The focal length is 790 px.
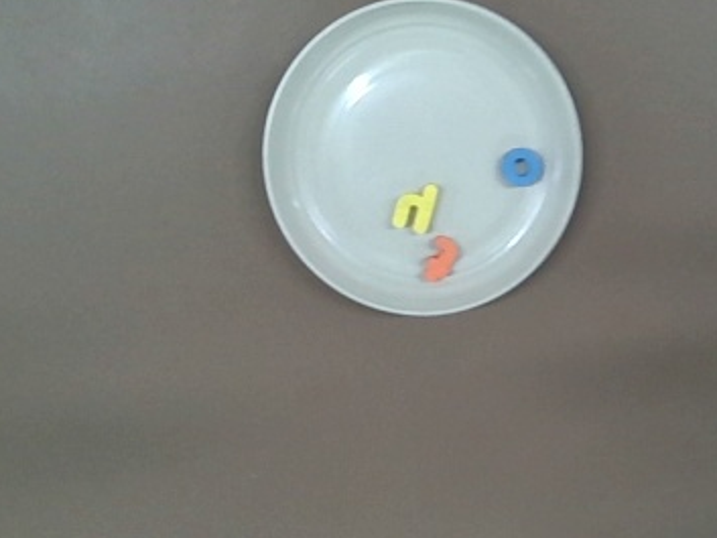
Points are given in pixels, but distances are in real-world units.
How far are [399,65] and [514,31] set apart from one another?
7.6cm

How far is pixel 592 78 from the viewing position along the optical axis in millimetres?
490

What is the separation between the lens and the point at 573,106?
0.473 metres

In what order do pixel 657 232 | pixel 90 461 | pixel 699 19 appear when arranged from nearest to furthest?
pixel 699 19 → pixel 657 232 → pixel 90 461

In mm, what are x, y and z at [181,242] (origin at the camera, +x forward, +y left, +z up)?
(547, 118, 18)

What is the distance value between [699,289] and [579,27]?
0.629ft

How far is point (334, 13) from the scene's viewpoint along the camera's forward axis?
0.500 metres

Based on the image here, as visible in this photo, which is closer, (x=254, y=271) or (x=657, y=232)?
(x=657, y=232)

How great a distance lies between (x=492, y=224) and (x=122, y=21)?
0.269 meters

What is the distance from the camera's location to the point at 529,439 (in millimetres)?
551

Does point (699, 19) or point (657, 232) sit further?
point (657, 232)

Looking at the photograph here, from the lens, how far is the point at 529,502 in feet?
1.846

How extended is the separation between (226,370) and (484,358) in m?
0.182

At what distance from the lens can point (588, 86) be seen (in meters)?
0.491

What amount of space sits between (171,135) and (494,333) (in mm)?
253

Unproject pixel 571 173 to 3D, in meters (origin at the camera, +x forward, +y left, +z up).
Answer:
(0.484, -0.134, 0.060)

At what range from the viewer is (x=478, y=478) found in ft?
1.847

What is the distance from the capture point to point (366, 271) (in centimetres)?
52.5

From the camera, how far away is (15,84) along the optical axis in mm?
535

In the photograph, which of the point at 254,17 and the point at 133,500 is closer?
the point at 254,17

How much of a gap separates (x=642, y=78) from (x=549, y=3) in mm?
76

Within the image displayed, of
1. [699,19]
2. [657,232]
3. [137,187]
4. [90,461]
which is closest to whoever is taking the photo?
[699,19]

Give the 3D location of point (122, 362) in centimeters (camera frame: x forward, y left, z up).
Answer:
(57.3, 16.4, -6.6)
